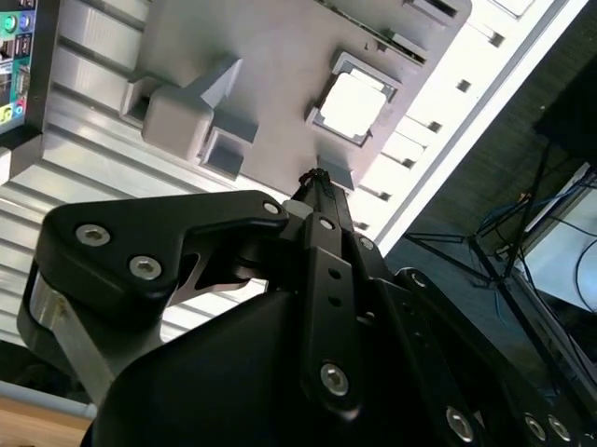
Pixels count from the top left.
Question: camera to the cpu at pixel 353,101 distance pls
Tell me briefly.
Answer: Roughly 0.295 m from the viewpoint.

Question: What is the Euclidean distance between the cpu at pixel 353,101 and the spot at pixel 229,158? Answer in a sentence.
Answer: The distance is about 0.116 m.

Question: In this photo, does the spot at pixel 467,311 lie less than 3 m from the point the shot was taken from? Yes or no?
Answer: yes

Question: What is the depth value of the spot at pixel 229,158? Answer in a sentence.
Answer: It's roughly 0.324 m from the lens.

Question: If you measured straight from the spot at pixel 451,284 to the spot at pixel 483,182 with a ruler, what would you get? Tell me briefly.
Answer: 0.465 m

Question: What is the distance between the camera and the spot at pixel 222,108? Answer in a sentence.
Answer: The spot at pixel 222,108 sits about 0.316 m away.

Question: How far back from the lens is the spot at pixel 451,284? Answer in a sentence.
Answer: Its depth is about 1.502 m.

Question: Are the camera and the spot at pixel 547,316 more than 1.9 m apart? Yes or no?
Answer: no

